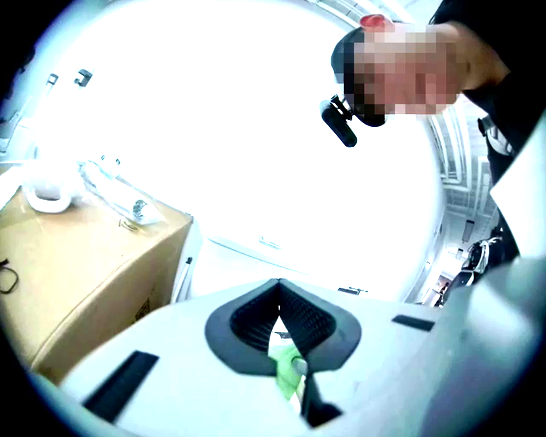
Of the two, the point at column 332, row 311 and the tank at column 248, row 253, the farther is the tank at column 248, row 253.
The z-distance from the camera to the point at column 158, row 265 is 27.3 cm.
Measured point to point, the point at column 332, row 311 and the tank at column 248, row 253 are 29.8 cm apart.
